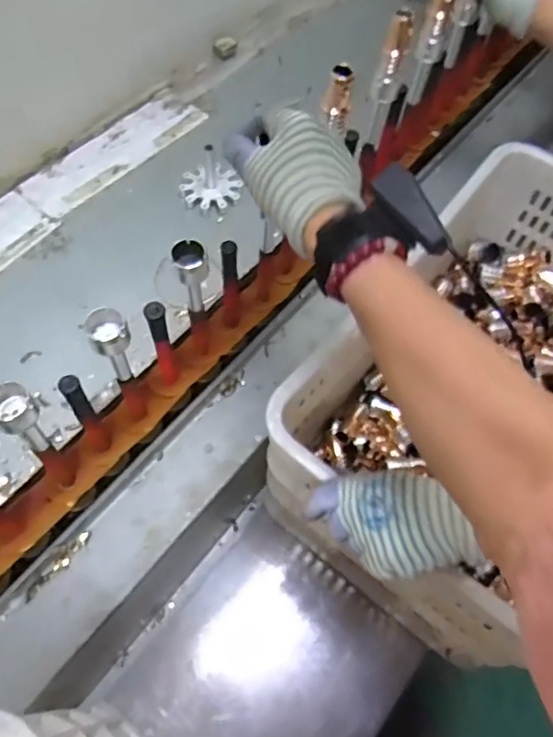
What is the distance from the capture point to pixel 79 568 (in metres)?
0.548

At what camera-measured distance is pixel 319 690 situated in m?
0.686

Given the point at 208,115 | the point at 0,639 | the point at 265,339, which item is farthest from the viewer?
the point at 208,115

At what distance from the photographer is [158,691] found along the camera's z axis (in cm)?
65.7

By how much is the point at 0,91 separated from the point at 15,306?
0.964 feet

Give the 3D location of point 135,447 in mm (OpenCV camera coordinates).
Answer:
(-156, 88, 617)

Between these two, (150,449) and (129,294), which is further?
(129,294)

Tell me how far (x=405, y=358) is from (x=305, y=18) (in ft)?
3.031

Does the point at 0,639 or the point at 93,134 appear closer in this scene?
the point at 0,639

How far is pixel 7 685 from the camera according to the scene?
1.634ft

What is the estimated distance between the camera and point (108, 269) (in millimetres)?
723

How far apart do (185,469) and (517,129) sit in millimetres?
762

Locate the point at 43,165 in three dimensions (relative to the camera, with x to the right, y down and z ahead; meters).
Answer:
(-0.336, -0.292, 0.801)

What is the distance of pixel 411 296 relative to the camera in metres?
0.343

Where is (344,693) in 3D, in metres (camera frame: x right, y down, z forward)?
(0.085, 0.402, 0.688)

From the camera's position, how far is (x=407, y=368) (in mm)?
344

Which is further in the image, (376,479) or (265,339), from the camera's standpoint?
(265,339)

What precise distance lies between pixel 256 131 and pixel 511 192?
1.479 feet

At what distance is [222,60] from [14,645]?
0.887 metres

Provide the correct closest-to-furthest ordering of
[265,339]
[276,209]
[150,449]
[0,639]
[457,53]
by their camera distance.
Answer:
[276,209] → [0,639] → [150,449] → [265,339] → [457,53]

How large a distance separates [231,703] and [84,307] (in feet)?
1.693

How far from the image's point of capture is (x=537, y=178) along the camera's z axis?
0.725 meters

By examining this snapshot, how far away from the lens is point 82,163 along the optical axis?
80.1cm
